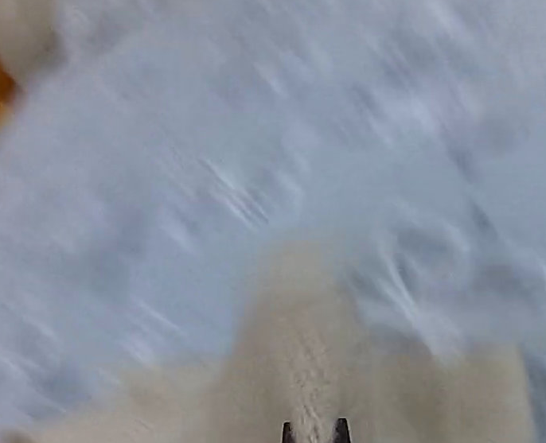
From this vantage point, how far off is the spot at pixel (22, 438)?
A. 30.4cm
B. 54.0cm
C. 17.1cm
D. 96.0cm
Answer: A
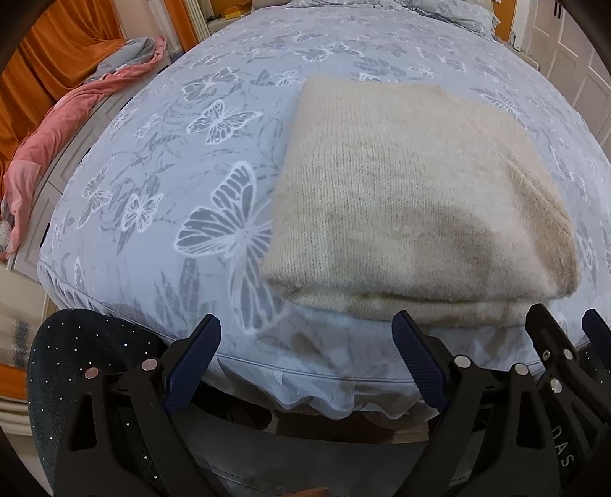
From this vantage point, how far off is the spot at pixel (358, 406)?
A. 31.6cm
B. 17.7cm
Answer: B
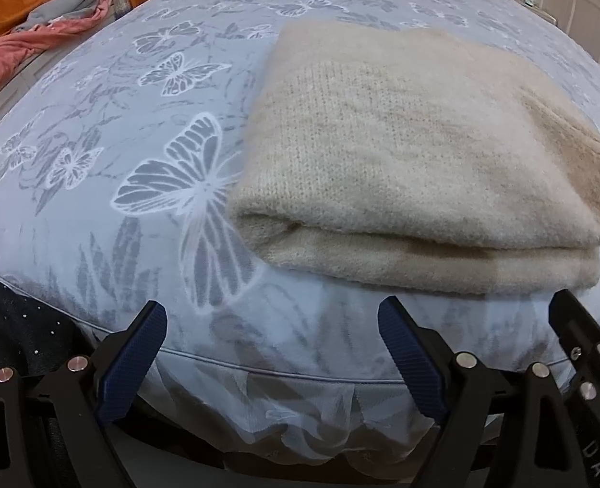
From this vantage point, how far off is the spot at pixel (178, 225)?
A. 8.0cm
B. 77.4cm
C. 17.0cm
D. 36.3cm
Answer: C
